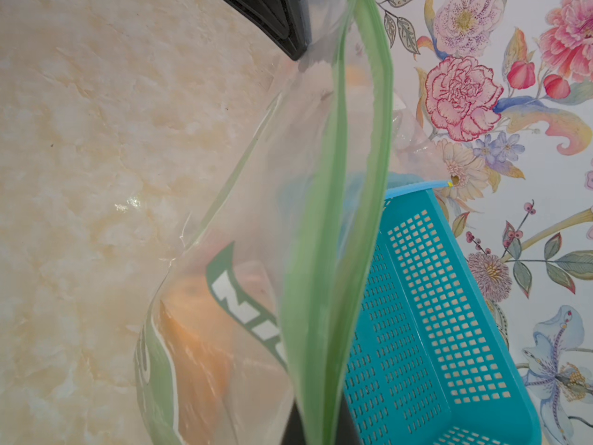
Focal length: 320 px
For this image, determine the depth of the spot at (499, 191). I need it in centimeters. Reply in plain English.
Relative to the camera, the spot at (499, 191) sits at a depth of 51.3 cm.

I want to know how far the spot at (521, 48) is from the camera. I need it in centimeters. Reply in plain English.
From the viewpoint of this photo, the spot at (521, 48) is 44.7 cm away.

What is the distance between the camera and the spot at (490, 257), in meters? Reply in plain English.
The estimated depth of the spot at (490, 257) from the camera is 0.549 m.

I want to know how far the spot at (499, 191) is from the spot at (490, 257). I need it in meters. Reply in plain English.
The distance of the spot at (499, 191) from the spot at (490, 257) is about 0.117 m.

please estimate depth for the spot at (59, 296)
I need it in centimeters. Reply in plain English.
Relative to the camera, the spot at (59, 296) sits at a depth of 32.3 cm.

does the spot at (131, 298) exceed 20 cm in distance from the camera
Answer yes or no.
Yes

